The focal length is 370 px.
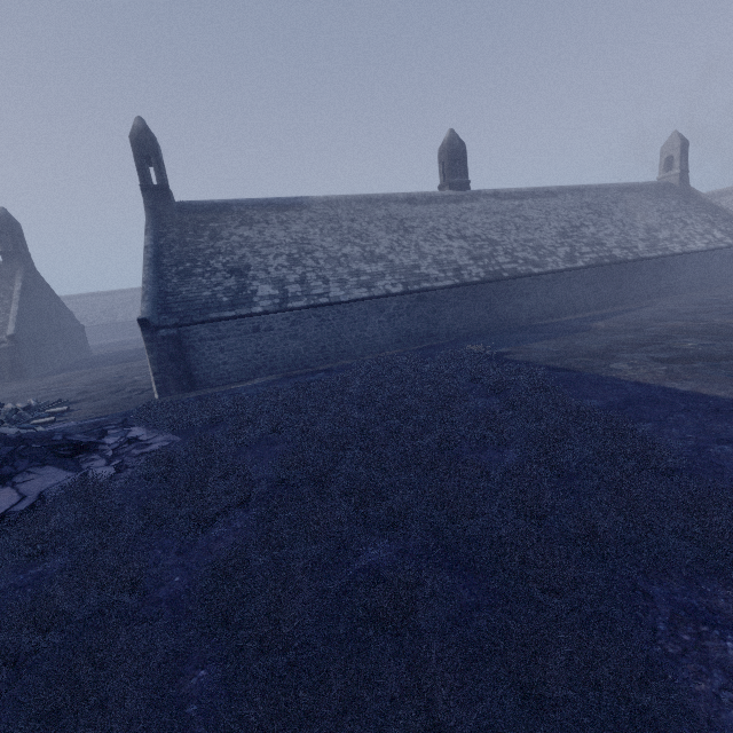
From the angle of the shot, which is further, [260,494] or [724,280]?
[724,280]

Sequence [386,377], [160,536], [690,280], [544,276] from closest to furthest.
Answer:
1. [160,536]
2. [386,377]
3. [544,276]
4. [690,280]

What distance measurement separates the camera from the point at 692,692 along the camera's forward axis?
281 centimetres

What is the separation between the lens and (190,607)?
3820 millimetres

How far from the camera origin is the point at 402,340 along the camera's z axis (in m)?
18.9

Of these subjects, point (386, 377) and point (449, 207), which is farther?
point (449, 207)

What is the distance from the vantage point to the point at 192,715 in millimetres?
2805

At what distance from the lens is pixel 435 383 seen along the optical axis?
10.2 m

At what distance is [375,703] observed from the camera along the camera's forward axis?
257cm

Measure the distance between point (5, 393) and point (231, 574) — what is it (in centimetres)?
2613

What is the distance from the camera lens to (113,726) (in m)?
2.85

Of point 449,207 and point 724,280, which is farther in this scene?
point 724,280

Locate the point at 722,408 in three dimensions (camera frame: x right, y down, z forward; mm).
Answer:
(7270, 855, 7492)

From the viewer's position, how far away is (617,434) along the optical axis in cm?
625

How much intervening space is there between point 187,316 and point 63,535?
11.0 m

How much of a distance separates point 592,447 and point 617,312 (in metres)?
19.8

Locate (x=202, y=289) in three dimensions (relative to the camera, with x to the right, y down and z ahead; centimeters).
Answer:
(-732, -344, 1633)

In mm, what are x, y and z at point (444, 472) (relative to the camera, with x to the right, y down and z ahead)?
(1228, 1658, 5734)

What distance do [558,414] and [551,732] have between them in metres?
5.77

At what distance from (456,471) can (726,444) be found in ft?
15.5

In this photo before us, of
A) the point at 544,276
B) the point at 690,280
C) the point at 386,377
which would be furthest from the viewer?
the point at 690,280

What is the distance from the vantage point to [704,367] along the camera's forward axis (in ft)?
33.2

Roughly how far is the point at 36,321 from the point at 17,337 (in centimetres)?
416
